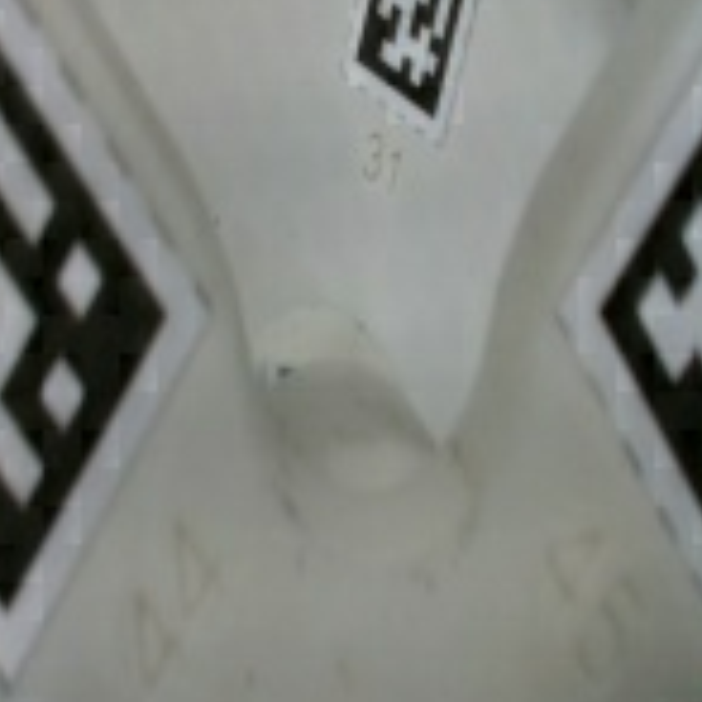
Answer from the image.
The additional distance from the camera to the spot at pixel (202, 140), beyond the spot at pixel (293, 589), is 9.3cm.
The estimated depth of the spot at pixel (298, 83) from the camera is 16.3cm.
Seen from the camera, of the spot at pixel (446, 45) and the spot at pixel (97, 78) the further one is the spot at pixel (446, 45).
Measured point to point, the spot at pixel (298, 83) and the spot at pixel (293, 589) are 11.4cm apart.
